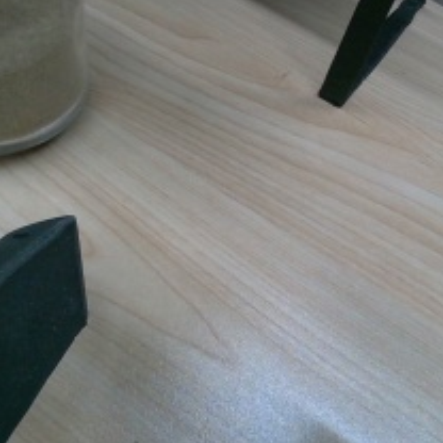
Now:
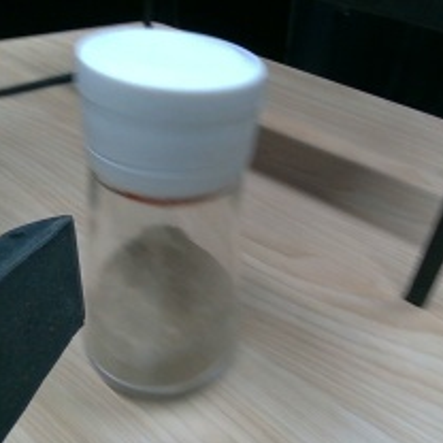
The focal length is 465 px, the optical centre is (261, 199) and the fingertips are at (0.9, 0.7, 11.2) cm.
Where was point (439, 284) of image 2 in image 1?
[360, 86]
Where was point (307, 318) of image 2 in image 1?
[195, 100]
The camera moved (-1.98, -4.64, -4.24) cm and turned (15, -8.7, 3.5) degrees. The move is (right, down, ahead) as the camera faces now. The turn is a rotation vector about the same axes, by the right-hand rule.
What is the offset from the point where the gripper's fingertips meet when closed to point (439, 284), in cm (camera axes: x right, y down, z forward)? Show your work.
In image 1: (360, 86)
Lens distortion: small
Without the rotation = (360, 86) rotated by (-15, 8.7, -3.5) degrees = (429, 200)
Parallax in y = 200 - 284 = -84 px
Pixels from centre = 200 - 199 = 1 px
Depth = (focal length · move down - pixels from centre · move ahead) / parallax = (465 · (-4.64) - 1 · (-4.24)) / (-84) = (-2157.6 - (-4.24)) / (-84) = -2153.36 / (-84) = 25.6 cm
Right of the camera = (x - centre x) · depth / focal length = (439 - 261) · 25.6 / 465 = 9.8 cm
Down from the camera = (y - centre y) · depth / focal length = (284 - 199) · 25.6 / 465 = 4.7 cm
Offset = (right, down, depth) - fingertips = (9.8, 4.7, 25.6) - (0.9, 0.7, 11.2) = (8.9, 4.0, 14.4) cm
Would closing now pinch that exact spot? no
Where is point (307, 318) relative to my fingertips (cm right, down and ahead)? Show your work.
In image 1: (195, 100)
Lens distortion: small
Without the rotation = (195, 100) rotated by (-15, 8.7, -3.5) degrees = (265, 226)
Parallax in y = 226 - 318 = -92 px
Pixels from centre = 226 - 199 = 27 px
Depth = (focal length · move down - pixels from centre · move ahead) / parallax = (465 · (-4.64) - 27 · (-4.24)) / (-92) = (-2157.6 - (-114.48)) / (-92) = -2043.12 / (-92) = 22.2 cm
Right of the camera = (x - centre x) · depth / focal length = (307 - 261) · 22.2 / 465 = 2.2 cm
Down from the camera = (y - centre y) · depth / focal length = (318 - 199) · 22.2 / 465 = 5.7 cm
Offset = (right, down, depth) - fingertips = (2.2, 5.7, 22.2) - (0.9, 0.7, 11.2) = (1.3, 5.0, 11.0) cm
Would closing now pinch that exact spot? no
